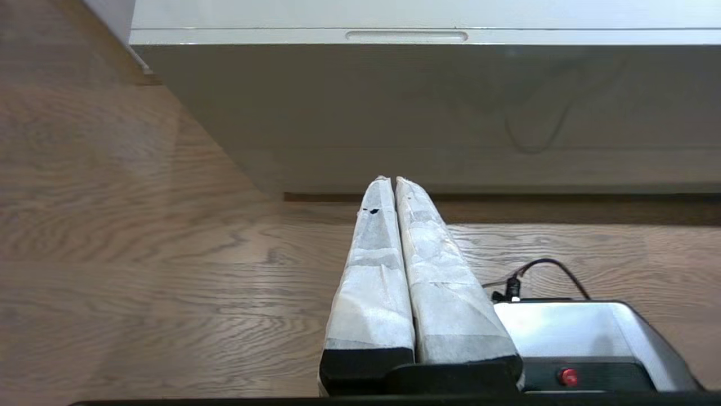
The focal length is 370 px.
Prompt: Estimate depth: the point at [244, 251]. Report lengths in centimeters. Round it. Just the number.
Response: 92

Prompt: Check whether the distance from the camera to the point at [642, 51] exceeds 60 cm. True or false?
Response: false

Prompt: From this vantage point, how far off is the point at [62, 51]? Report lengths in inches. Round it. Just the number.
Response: 43

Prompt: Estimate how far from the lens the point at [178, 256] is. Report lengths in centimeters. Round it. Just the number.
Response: 92

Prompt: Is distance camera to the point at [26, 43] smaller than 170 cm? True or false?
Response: true

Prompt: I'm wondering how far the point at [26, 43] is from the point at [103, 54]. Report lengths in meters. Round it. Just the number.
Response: 0.24

